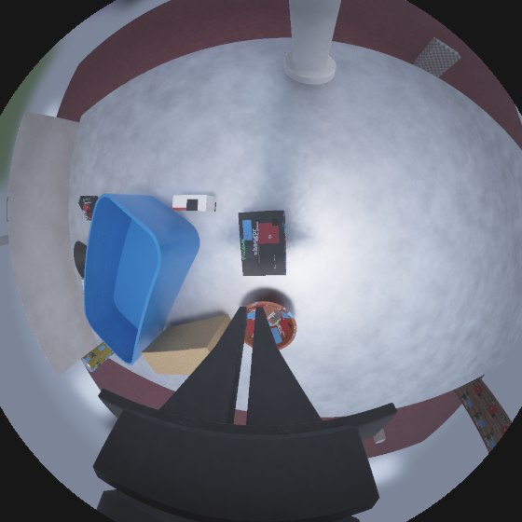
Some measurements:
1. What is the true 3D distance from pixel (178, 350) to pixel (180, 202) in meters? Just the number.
0.22
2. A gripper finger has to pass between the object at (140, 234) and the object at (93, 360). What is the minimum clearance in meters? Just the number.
0.17
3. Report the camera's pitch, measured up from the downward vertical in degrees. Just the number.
17
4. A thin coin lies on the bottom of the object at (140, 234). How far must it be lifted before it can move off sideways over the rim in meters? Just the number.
0.10
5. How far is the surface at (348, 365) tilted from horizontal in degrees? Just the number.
0
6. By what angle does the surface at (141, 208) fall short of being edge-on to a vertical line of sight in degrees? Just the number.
0
